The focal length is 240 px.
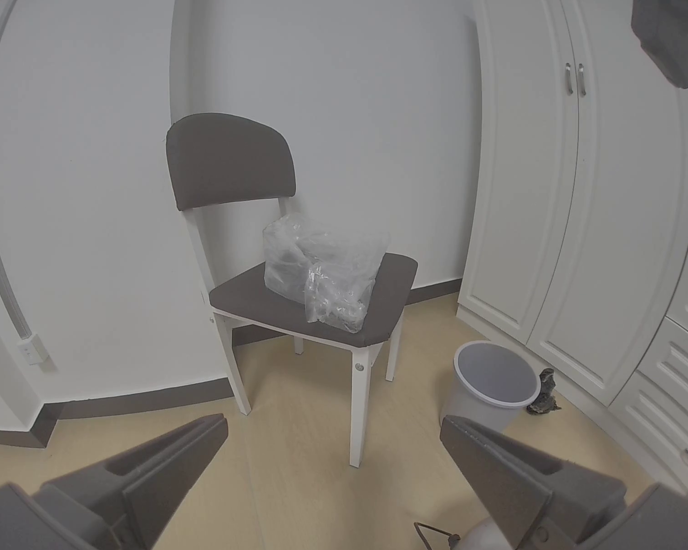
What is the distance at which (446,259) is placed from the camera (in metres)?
1.26

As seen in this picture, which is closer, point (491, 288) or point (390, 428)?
point (390, 428)

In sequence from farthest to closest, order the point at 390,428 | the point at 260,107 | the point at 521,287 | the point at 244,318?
the point at 521,287
the point at 260,107
the point at 390,428
the point at 244,318

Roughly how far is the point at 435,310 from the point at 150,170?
1302mm

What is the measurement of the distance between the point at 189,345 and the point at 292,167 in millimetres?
602

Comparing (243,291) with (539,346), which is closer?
(243,291)

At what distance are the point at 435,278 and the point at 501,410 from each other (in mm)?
934

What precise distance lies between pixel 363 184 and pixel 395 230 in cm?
25.8

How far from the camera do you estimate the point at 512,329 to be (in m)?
0.84

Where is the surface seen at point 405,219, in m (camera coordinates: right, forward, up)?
(0.281, 1.063, 0.255)

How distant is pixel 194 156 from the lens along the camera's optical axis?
378 mm

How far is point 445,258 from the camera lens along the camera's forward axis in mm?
1254

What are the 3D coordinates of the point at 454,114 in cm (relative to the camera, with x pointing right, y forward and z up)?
(53.7, 97.3, 78.7)

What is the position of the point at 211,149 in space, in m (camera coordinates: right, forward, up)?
(-0.264, 0.411, 0.262)

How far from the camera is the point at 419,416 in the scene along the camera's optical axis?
2.045 ft

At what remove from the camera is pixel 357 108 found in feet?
2.66

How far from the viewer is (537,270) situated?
718 mm

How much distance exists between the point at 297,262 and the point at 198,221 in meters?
0.52

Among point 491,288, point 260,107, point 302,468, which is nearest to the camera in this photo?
point 302,468

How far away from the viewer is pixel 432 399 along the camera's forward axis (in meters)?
0.68

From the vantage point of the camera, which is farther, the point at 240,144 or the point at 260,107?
the point at 260,107

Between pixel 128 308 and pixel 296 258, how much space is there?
0.52 meters

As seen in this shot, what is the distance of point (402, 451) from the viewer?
1.702ft
